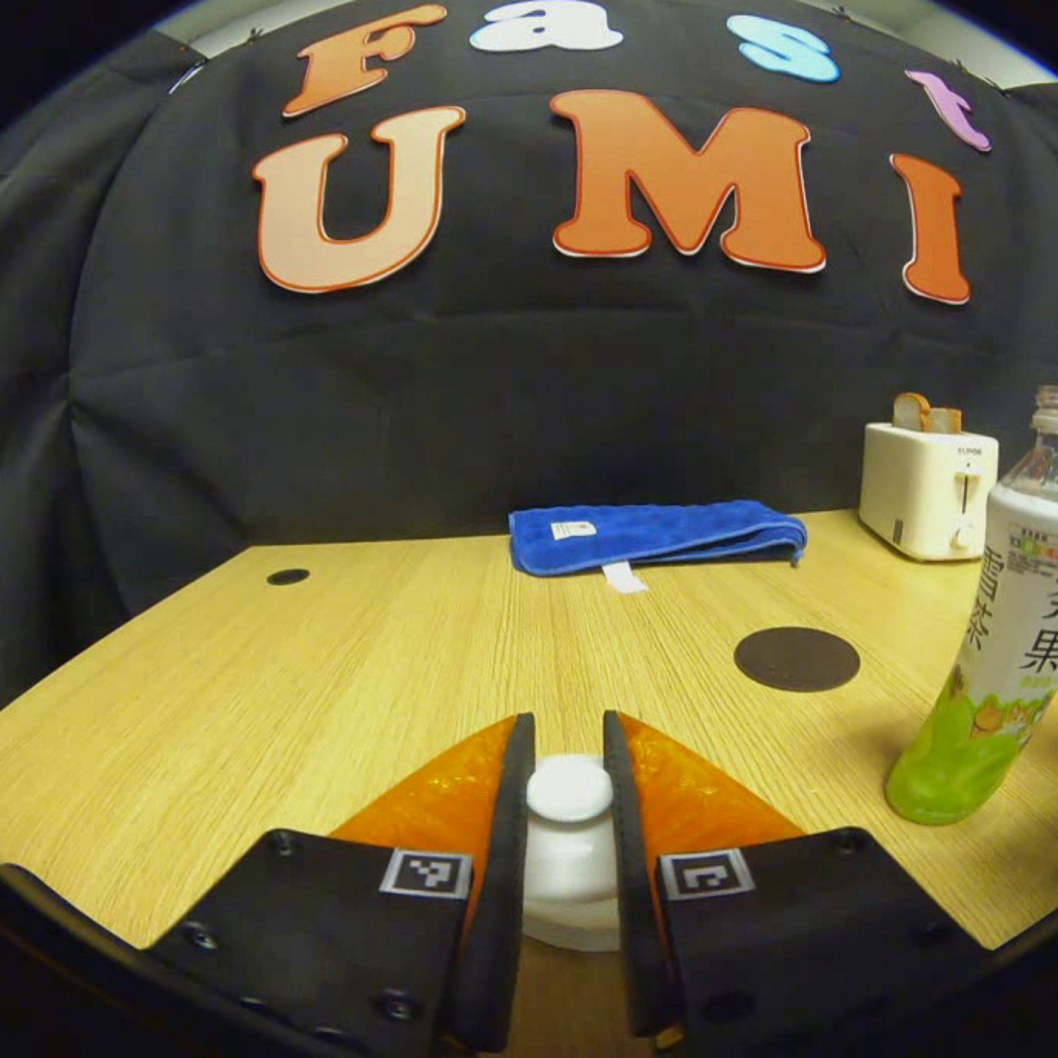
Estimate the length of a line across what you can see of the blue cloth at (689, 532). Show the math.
Actual span ≈ 33.4 cm
Opposite edges: (510, 544), (803, 526)
Span in the image = √((803 - 510)² + (544 - 526)²) = 294 px
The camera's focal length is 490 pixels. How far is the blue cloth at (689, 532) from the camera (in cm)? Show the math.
Distance from the camera = focal length × actual span / span in the image = 490 × 33.4 / 294 = 55.7 cm
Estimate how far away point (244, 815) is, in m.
0.16
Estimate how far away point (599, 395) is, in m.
0.58
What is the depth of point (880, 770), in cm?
18.4
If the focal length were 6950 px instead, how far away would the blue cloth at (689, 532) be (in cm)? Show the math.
Distance from the camera = focal length × actual span / span in the image = 6950 × 33.4 / 294 = 789.6 cm
